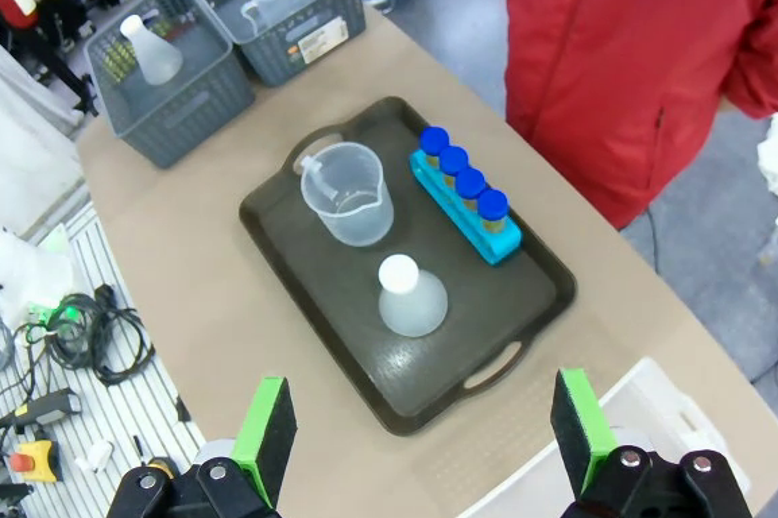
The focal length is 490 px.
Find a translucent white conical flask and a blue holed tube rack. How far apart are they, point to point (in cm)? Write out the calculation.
Translucent white conical flask: pixel (413, 297), depth ≈ 51.5 cm
Blue holed tube rack: pixel (476, 208), depth ≈ 52.3 cm
Difference across the image ≈ 11.6 cm
Depth difference = 52.3 - 51.5 = 0.8 cm
Distance = √(difference across the image² + depth difference²) = √(11.6² + 0.8²) = 11.6 cm
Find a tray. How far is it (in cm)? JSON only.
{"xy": [407, 378], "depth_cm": 57.4}
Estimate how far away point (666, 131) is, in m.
0.54
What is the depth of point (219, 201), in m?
0.70
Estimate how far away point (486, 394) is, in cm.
56.0
